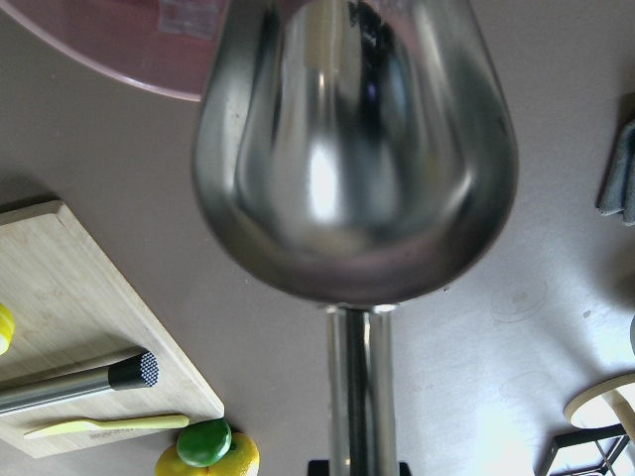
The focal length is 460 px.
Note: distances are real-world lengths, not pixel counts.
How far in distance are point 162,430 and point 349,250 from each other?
20.61 inches

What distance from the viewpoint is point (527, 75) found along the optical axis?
30.3 centimetres

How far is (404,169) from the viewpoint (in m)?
0.112

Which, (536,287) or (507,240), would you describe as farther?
(536,287)

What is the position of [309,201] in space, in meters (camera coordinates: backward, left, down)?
(-0.111, 0.002, -0.008)

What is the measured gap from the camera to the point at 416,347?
51.4 cm

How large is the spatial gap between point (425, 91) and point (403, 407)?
568 mm

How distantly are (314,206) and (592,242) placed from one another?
0.409 metres

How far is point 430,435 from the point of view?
2.258ft

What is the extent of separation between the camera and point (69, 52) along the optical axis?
0.170 m

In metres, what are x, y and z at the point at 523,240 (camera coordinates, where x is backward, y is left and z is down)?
(-0.414, -0.185, 0.004)

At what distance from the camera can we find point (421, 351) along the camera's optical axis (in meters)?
0.521

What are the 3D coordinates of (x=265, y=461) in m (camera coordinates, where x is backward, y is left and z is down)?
(-0.675, 0.079, 0.332)

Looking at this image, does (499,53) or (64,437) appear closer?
(499,53)

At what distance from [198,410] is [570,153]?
450 millimetres

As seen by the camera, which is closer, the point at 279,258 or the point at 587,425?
the point at 279,258

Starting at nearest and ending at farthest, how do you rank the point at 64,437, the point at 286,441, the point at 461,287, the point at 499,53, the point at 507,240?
the point at 499,53
the point at 507,240
the point at 461,287
the point at 64,437
the point at 286,441

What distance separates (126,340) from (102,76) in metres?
0.242

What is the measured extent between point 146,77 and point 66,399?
0.361 meters

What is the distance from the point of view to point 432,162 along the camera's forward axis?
0.114 m

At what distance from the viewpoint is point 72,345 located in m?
0.410

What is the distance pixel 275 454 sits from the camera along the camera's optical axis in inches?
26.09

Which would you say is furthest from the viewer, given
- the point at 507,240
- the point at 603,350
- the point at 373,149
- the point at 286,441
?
the point at 286,441
